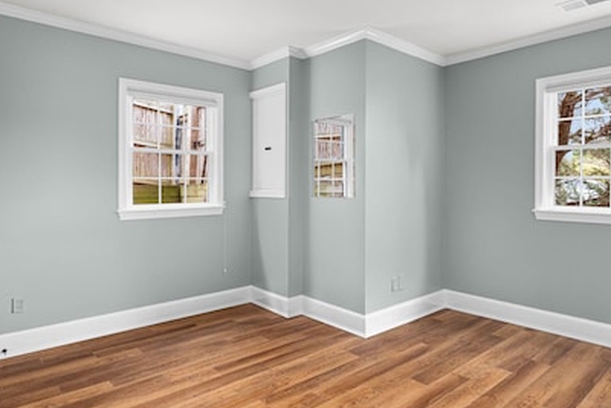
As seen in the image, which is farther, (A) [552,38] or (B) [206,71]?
(B) [206,71]

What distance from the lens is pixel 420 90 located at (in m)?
4.41

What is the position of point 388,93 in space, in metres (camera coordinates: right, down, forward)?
(0.79, -1.04, 4.07)

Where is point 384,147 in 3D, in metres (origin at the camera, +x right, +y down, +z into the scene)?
(0.74, -0.53, 4.06)

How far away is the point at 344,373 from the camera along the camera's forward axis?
10.4 ft

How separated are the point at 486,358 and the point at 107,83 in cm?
391

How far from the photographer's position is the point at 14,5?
338 cm

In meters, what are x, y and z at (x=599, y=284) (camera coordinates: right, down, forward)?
(2.47, 0.67, 3.62)

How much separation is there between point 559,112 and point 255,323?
346cm

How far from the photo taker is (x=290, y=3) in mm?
3323

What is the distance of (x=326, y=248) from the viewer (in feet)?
14.3

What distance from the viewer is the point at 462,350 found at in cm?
355

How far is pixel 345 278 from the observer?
13.5 feet

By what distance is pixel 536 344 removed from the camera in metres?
3.64

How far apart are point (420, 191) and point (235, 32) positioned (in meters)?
2.36

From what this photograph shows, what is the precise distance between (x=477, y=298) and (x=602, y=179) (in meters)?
1.63

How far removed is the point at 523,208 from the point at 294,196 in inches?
87.7

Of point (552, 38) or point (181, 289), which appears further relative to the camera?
point (181, 289)

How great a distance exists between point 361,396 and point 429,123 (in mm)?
2842

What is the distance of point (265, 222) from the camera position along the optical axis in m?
4.80

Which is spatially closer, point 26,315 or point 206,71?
point 26,315
